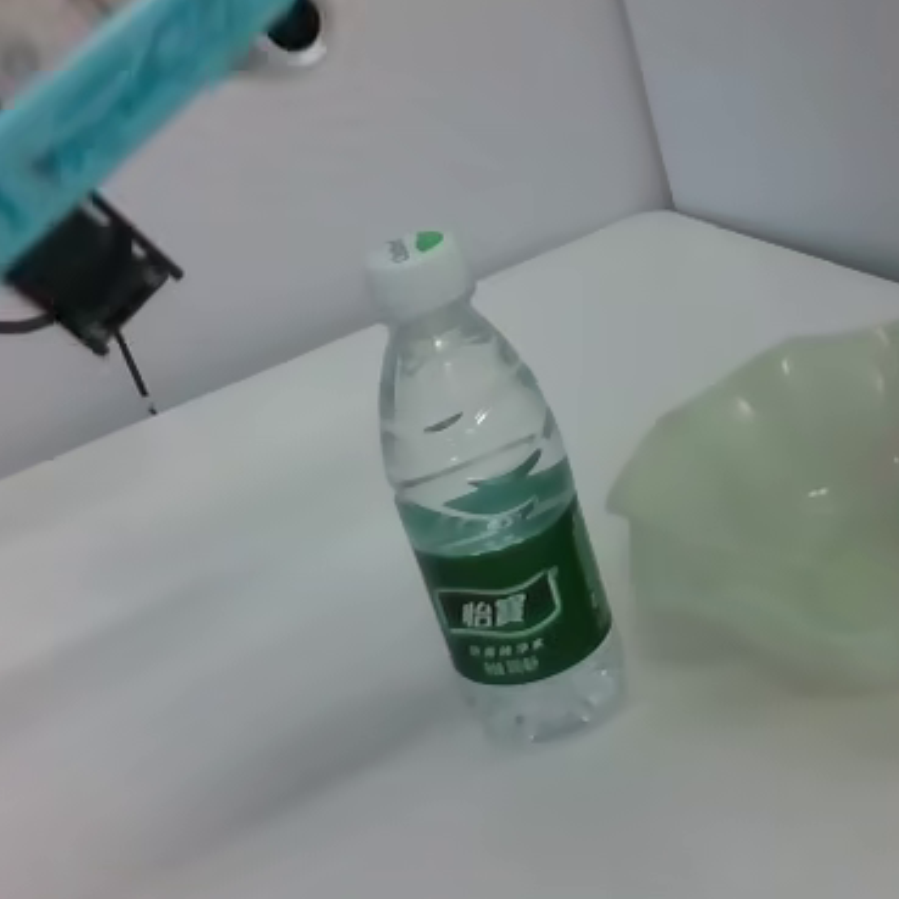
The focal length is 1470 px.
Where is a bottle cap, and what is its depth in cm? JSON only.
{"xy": [420, 274], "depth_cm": 44.6}
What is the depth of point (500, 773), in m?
0.51
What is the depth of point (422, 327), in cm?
45.6
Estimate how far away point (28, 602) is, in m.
0.72
